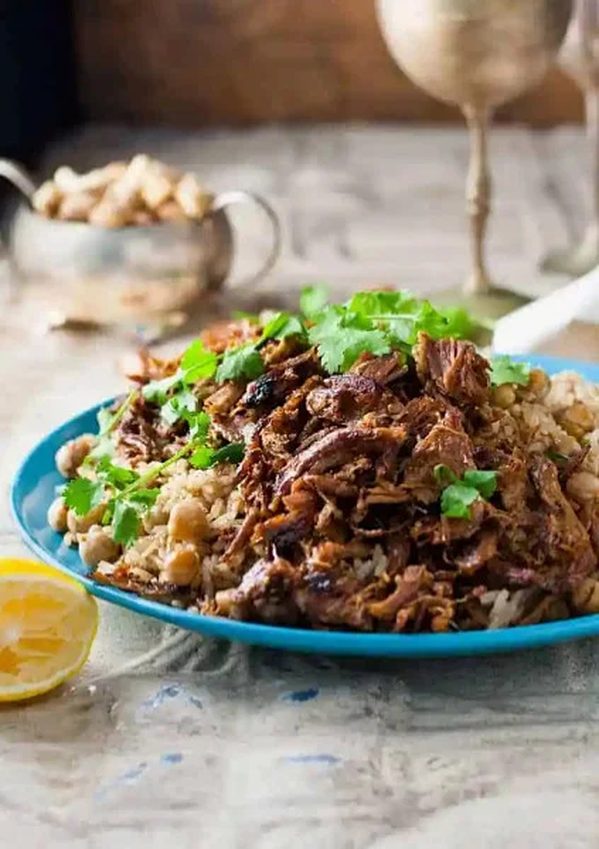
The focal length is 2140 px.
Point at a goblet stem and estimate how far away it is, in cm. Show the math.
Location: (477, 198)
Edges: (477, 109), (479, 293)
Apparent size = √((479 - 477)² + (293 - 109)²) = 184 px
Physical size ≈ 9.6 cm
Distance = focal length × physical size / apparent size = 2140 × 9.6 / 184 = 111.7 cm
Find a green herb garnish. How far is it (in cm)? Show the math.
Location: (344, 338)
Edges: (307, 331), (390, 345)
Apparent size = √((390 - 307)² + (345 - 331)²) = 84 px
Physical size ≈ 3.1 cm
Distance = focal length × physical size / apparent size = 2140 × 3.1 / 84 = 79.0 cm
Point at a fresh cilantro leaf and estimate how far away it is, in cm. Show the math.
Location: (411, 316)
Edges: (349, 303), (475, 328)
Apparent size = √((475 - 349)² + (328 - 303)²) = 128 px
Physical size ≈ 5.0 cm
Distance = focal length × physical size / apparent size = 2140 × 5.0 / 128 = 83.6 cm
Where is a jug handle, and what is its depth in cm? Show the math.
Location: (272, 220)
Edges: (240, 191), (269, 270)
Apparent size = √((269 - 240)² + (270 - 191)²) = 84 px
Physical size ≈ 4.4 cm
Distance = focal length × physical size / apparent size = 2140 × 4.4 / 84 = 112.1 cm
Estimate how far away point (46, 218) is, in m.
1.108
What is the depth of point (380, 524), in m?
0.749
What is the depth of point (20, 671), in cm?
74.4
